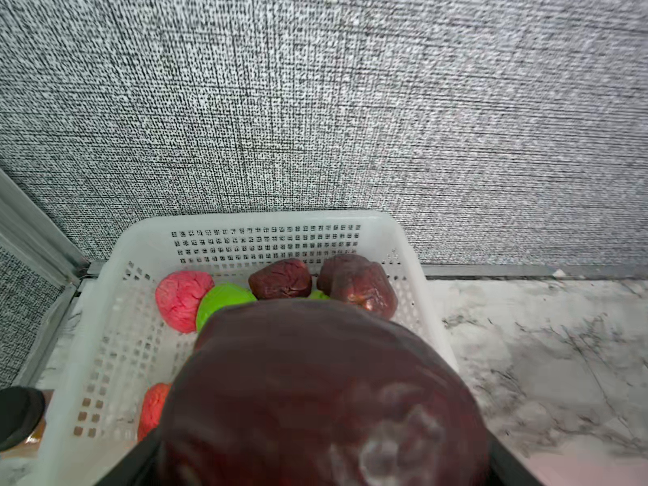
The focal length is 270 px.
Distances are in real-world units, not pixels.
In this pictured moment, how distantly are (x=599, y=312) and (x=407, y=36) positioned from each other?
48.4 cm

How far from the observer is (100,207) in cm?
35.4

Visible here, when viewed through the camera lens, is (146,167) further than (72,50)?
Yes

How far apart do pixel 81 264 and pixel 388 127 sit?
485 mm

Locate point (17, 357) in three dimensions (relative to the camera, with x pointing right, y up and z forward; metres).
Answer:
(-0.413, -0.144, 0.346)

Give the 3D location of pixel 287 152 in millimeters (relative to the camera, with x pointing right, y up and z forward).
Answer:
(-43, 99, 320)

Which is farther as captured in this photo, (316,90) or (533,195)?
(533,195)

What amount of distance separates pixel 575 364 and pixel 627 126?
11.35 inches

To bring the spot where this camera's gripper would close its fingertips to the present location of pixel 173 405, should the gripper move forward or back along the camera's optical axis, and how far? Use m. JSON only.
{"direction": "back", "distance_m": 0.031}

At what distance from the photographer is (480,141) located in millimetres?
331

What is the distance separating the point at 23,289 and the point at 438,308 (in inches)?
23.28

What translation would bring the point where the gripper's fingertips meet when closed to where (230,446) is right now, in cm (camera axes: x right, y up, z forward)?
(-1.5, 1.4, -4.1)

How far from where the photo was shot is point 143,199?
351 millimetres

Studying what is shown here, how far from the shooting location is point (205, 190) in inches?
13.74

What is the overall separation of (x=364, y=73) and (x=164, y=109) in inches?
7.93

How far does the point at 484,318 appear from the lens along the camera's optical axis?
418mm

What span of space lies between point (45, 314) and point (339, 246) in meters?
0.449

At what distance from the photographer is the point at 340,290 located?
28.6 cm

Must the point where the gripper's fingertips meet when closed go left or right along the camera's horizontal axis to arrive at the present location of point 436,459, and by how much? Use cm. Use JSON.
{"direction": "right", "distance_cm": 2.7}

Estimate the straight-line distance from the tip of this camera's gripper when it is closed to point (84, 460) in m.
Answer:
0.251

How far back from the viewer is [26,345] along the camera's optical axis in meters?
0.358

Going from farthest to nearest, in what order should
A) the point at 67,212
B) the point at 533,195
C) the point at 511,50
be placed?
the point at 533,195
the point at 67,212
the point at 511,50

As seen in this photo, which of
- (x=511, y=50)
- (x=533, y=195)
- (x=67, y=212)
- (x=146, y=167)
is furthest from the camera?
(x=533, y=195)

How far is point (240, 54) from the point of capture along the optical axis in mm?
242

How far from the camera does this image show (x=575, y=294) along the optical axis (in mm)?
454

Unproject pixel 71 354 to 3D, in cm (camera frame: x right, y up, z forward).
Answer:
(-22.6, -9.3, 23.1)
